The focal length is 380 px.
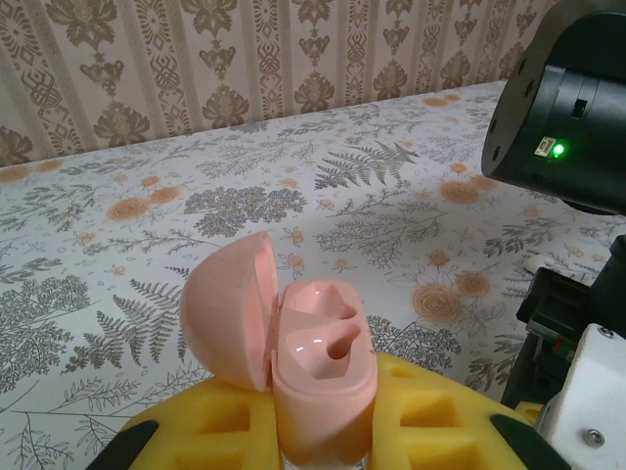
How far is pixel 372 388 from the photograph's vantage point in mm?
67

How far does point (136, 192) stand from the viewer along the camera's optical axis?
0.432 meters

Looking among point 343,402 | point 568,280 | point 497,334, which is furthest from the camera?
point 497,334

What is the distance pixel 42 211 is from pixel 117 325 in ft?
0.659

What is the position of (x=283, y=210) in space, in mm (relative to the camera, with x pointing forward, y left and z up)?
(409, 35, 27)

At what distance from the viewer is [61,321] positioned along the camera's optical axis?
0.975 ft

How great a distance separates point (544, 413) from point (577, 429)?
0.021 meters

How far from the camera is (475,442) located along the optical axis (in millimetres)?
56

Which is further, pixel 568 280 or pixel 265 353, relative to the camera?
pixel 568 280

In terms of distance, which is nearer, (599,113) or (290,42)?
(599,113)

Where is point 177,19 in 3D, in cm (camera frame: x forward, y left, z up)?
(46.2, 17.0, 26.5)

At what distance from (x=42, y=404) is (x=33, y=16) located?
40.2 cm

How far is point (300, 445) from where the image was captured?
0.225 feet

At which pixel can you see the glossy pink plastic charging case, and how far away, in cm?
[323,392], 6.4 cm

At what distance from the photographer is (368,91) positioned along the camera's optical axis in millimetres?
637

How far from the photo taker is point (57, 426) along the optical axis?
23.7 centimetres

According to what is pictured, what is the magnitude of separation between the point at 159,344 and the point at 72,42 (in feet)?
1.233

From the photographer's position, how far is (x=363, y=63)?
603 millimetres
